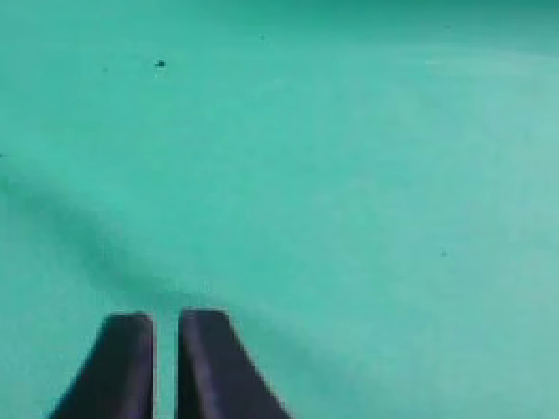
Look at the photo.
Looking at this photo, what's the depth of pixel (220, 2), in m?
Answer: About 0.415 metres
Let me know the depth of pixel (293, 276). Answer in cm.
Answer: About 30.4 centimetres
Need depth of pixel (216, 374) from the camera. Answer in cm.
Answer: About 9.9 centimetres
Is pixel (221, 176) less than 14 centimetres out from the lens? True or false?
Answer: False
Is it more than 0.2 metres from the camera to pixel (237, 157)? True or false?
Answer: True
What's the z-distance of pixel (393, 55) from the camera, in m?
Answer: About 0.397 metres
